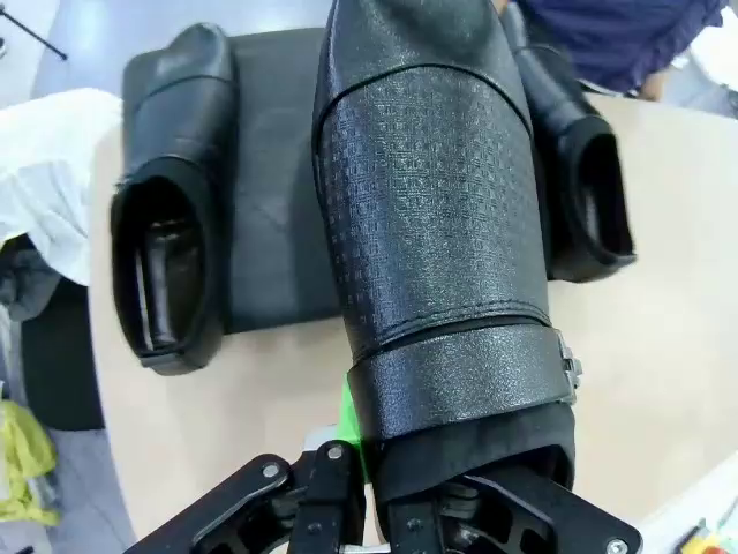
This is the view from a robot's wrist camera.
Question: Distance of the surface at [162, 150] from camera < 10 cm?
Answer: no

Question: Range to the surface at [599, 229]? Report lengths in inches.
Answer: 12.0 in

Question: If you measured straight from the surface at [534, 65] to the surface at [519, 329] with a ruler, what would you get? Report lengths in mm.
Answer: 311 mm

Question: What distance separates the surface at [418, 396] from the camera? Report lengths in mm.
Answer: 92 mm

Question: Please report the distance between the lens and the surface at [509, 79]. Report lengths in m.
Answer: 0.119 m

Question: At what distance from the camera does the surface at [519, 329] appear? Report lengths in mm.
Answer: 97 mm

